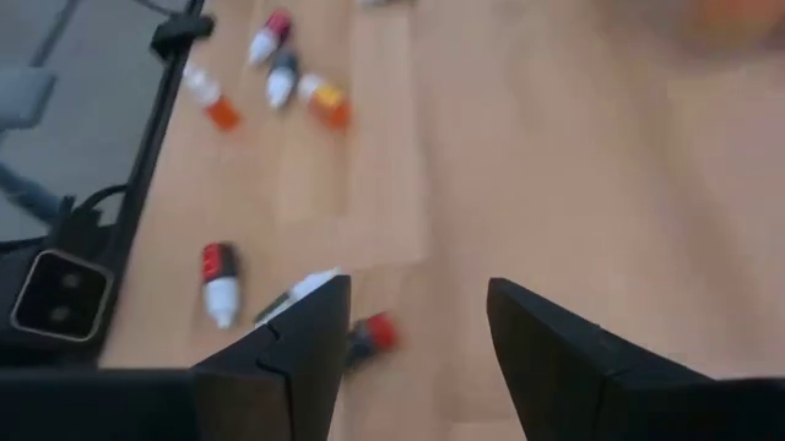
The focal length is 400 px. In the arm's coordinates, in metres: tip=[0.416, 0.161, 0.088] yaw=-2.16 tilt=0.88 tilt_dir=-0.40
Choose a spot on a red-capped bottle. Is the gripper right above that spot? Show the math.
Red-capped bottle: at (367, 331)
Spot straight below the gripper: (455, 353)
Gap right in the picture ~ -0.041 m
Gap up in the picture ~ 0.010 m
Picture right, in the arm's axes = (cos(yaw), sin(yaw)) = (cos(-2.16), sin(-2.16)) = (-0.556, -0.831)
Picture up, in the arm's axes = (-sin(yaw), cos(yaw)) = (0.831, -0.556)
Move = gap right * picture right + gap up * picture up = -0.041 * (-0.556, -0.831) + 0.010 * (0.831, -0.556) = (0.031, 0.029) m
New position = tip + move = (0.416, 0.161) + (0.031, 0.029) = (0.447, 0.190) m
Length of the move = sqrt(0.031**2 + 0.029**2) = 0.042 m
Lined up (within 0.02 m)? 0.042 >= 0.02, so no
